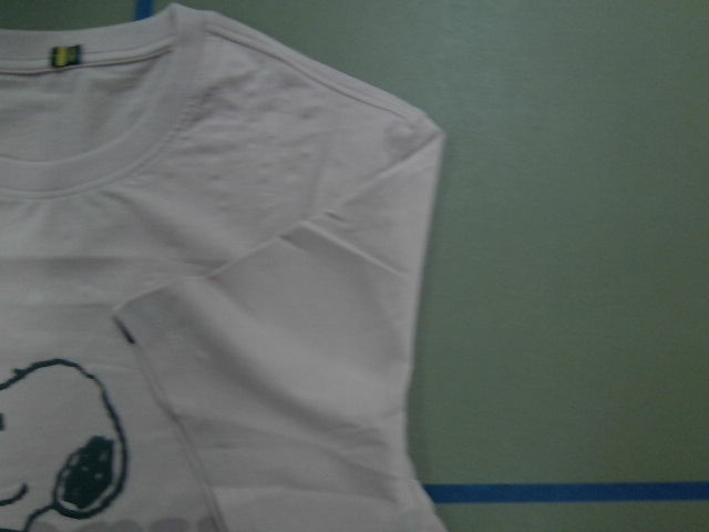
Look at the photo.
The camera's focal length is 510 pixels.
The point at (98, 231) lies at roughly 0.272 m from the camera.
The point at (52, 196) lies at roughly 0.273 m from the camera.
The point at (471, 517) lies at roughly 0.265 m from the camera.
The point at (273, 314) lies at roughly 0.272 m from the camera.
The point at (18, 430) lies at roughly 0.256 m from the camera.
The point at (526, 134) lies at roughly 0.292 m from the camera.
